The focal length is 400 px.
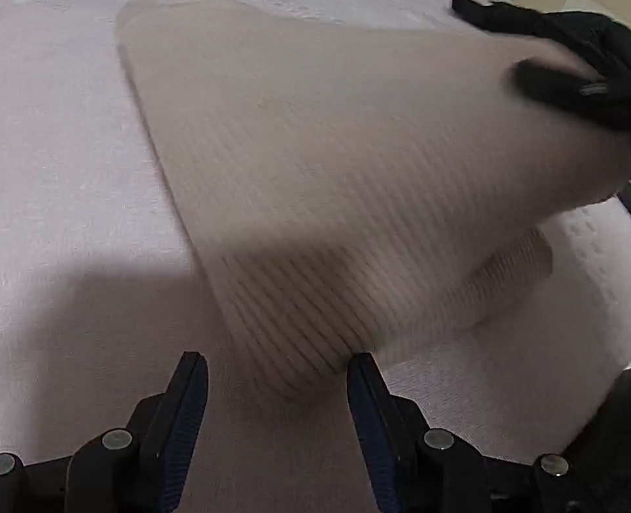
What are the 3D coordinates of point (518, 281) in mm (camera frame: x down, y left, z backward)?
(13, -108, -195)

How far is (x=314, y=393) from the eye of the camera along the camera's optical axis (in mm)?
138

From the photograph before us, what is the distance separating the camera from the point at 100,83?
23.0 cm

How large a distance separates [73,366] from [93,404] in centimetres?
1.7

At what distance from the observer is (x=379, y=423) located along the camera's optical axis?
0.281 ft

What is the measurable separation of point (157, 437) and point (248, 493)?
0.062 m

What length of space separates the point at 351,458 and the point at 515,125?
14.3cm

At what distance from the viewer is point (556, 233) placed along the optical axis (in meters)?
0.270

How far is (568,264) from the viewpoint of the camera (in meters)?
0.251

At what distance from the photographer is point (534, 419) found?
6.56 inches

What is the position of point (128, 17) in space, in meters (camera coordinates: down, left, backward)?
(-0.227, 0.170, -0.302)

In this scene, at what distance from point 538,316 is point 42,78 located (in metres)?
0.365

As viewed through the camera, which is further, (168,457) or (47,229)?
(47,229)

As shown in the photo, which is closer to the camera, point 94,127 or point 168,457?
point 168,457

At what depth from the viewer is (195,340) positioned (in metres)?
0.146

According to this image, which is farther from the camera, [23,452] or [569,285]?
[569,285]

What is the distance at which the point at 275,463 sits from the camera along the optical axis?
12.8cm

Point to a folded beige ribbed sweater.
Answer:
[336, 172]
